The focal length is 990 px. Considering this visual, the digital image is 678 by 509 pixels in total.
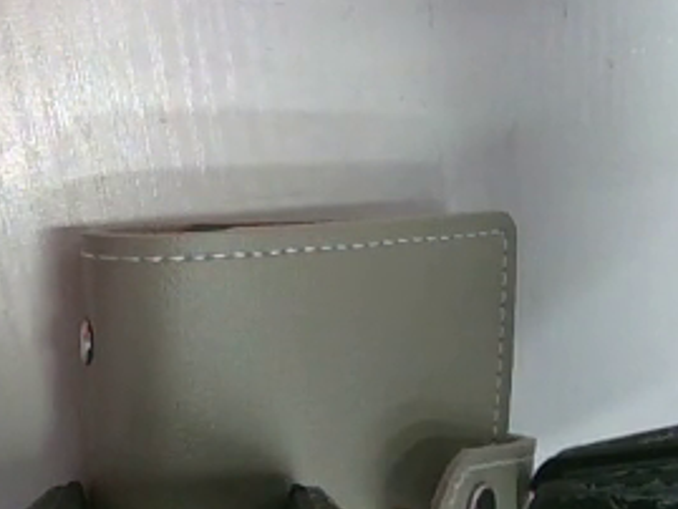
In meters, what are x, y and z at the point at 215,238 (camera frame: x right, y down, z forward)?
(-0.017, -0.002, 0.132)

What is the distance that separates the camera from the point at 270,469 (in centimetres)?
14.0

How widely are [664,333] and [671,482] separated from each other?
0.237 feet

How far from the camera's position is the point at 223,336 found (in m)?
0.133

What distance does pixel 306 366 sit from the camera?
142 mm

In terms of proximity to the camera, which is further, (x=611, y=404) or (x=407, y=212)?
(x=611, y=404)

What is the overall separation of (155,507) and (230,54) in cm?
6.7

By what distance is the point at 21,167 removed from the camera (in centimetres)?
12.9

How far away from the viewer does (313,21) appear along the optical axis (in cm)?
15.6

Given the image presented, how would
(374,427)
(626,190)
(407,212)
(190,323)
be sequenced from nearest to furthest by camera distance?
1. (190,323)
2. (374,427)
3. (407,212)
4. (626,190)

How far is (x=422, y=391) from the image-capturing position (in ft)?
0.517

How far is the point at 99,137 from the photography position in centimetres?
13.6

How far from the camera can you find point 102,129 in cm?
13.6

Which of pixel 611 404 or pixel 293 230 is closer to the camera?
pixel 293 230

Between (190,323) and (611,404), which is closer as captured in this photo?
(190,323)

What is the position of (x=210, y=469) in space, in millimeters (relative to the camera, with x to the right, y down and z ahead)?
(-18, 30, 134)

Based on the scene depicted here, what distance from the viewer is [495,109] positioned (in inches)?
7.20

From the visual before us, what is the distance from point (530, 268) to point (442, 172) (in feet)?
0.099

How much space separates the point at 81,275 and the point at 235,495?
0.038 meters

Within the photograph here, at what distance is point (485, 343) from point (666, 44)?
81mm

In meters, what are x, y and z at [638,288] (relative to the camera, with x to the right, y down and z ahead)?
(0.062, 0.008, 0.215)

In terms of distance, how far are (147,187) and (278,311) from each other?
0.026 m

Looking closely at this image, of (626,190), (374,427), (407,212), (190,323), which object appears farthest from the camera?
(626,190)
